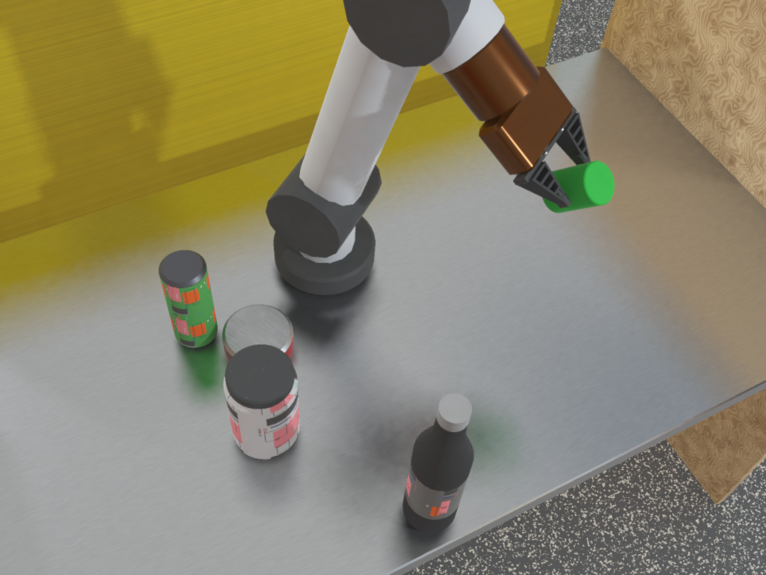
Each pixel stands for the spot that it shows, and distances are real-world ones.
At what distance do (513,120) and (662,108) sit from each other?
26.29 inches

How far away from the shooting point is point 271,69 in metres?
1.335

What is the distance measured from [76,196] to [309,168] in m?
0.535

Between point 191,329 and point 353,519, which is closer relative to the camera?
point 353,519

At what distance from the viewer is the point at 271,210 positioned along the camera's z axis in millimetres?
1032

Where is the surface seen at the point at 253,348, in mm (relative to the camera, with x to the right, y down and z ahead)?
(-136, 64, 907)

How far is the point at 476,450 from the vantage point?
998mm

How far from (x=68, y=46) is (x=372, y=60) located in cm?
53.7

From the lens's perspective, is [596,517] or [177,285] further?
[596,517]

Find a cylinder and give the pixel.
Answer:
(584, 186)

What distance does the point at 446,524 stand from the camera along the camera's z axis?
931 mm

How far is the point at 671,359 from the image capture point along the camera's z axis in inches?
42.76

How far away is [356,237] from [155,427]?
1.139ft

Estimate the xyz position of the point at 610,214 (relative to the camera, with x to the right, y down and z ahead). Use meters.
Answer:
(0.322, -0.103, 1.224)

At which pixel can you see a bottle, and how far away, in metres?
(440,467), 0.816 metres

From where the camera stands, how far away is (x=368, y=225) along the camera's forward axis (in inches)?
44.93

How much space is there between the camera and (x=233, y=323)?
104.0 centimetres

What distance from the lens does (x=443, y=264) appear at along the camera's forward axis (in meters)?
1.154

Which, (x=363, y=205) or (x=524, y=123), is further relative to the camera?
(x=363, y=205)
